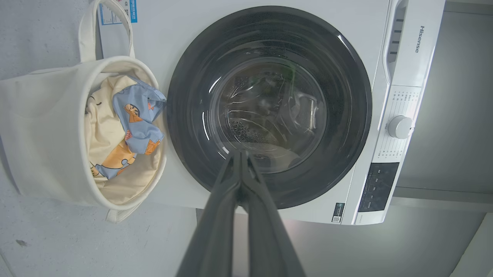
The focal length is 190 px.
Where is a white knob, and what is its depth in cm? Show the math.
Position in the image: (399, 127)
Edges: (388, 123), (410, 130)
Apparent size = √((410 - 388)² + (130 - 123)²) = 23 px
Physical size ≈ 5.3 cm
Distance from the camera = focal length · physical size / apparent size = 190 · 5.3 / 23 = 43.8 cm
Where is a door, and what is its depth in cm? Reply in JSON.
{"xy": [269, 103], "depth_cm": 51.3}
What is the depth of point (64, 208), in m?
0.46
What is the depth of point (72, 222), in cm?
48.9
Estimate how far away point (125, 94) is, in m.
0.38
